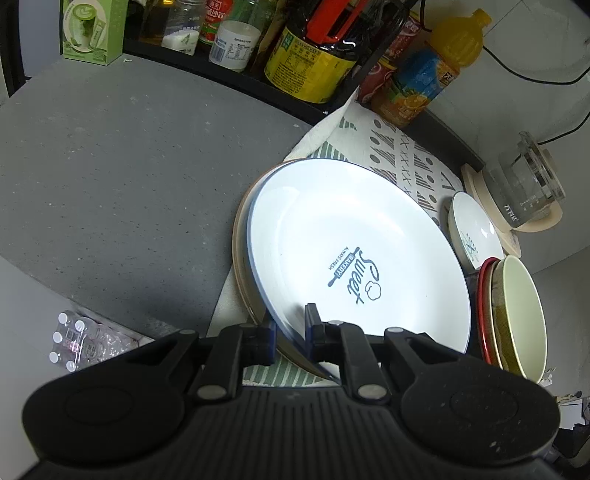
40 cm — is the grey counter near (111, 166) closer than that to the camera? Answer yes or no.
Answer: yes
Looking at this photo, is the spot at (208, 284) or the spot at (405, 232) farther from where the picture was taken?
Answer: the spot at (405, 232)
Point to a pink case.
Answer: I can't see the pink case here.
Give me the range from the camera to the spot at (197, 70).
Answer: 28.2 cm
